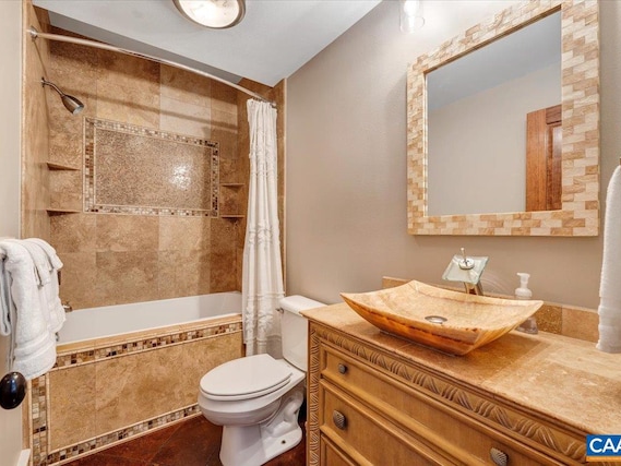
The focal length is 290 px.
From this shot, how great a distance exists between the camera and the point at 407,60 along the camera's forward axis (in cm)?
140

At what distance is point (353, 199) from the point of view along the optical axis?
1.68m

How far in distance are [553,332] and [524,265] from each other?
226 millimetres

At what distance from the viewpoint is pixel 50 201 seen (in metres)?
2.00

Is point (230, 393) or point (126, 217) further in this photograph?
point (126, 217)

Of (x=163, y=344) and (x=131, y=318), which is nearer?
(x=163, y=344)

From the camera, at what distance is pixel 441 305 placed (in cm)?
107

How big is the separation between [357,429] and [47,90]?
2.73 meters

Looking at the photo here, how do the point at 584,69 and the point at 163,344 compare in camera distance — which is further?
the point at 163,344

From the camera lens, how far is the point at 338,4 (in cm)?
151

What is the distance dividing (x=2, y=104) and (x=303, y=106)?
155 cm

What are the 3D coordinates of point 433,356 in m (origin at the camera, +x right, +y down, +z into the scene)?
(0.33, 0.33, 0.79)

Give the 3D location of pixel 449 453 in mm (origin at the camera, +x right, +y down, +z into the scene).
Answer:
(339, 543, 717)

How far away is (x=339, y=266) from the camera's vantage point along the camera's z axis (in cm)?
177

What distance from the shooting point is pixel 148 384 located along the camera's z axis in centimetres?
172

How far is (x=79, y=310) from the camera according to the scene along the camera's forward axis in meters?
2.10

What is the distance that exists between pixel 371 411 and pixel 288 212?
1.53 meters

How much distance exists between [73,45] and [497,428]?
3178 millimetres

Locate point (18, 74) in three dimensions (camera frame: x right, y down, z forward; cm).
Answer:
(-134, -73, 127)

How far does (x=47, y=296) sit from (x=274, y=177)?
1.51 metres

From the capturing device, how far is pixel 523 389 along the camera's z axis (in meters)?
0.63

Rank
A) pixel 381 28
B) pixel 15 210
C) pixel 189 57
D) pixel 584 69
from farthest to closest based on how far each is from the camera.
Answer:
pixel 189 57 → pixel 381 28 → pixel 15 210 → pixel 584 69

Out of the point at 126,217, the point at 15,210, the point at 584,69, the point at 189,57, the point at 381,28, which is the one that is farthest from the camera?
the point at 126,217
